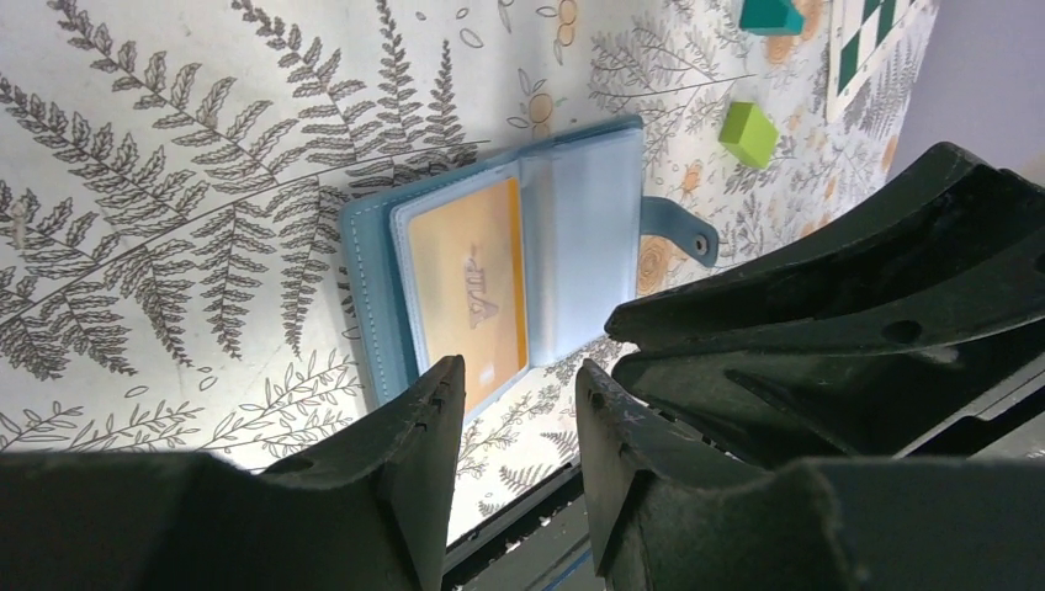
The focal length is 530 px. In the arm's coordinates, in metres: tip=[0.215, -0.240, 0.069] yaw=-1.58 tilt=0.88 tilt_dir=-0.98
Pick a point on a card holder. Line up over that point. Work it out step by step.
Card holder: pixel (436, 253)
Going straight down, the gripper lands at: (424, 317)
Offset right in the image: about 0.007 m
Offset up in the image: about 0.022 m
Image right, in the arm's axes = (cos(yaw), sin(yaw)) = (cos(-1.58), sin(-1.58)) = (-0.009, -1.000)
Image up, in the arm's axes = (-sin(yaw), cos(yaw)) = (1.000, -0.009)
Move = offset right * image right + offset up * image up = 0.007 * (-0.009, -1.000) + 0.022 * (1.000, -0.009) = (0.022, -0.007) m
Goal = tip + move = (0.215, -0.240) + (0.022, -0.007) = (0.237, -0.247) m
Distance to move = sqrt(0.022^2 + (-0.007)^2) = 0.023 m
Lined up before the move (within 0.02 m)? 0.023 >= 0.02, so no
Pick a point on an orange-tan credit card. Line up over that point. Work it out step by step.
Orange-tan credit card: pixel (466, 234)
Going straight down, the gripper lands at: (424, 317)
Offset right in the image: about 0.021 m
Offset up in the image: about 0.025 m
Image right, in the arm's axes = (cos(yaw), sin(yaw)) = (cos(-1.58), sin(-1.58)) = (-0.009, -1.000)
Image up, in the arm's axes = (-sin(yaw), cos(yaw)) = (1.000, -0.009)
Move = offset right * image right + offset up * image up = 0.021 * (-0.009, -1.000) + 0.025 * (1.000, -0.009) = (0.025, -0.021) m
Goal = tip + move = (0.215, -0.240) + (0.025, -0.021) = (0.240, -0.261) m
Distance to move = sqrt(0.025^2 + (-0.021)^2) = 0.033 m
Lined up before the move (within 0.02 m)? 0.033 >= 0.02, so no
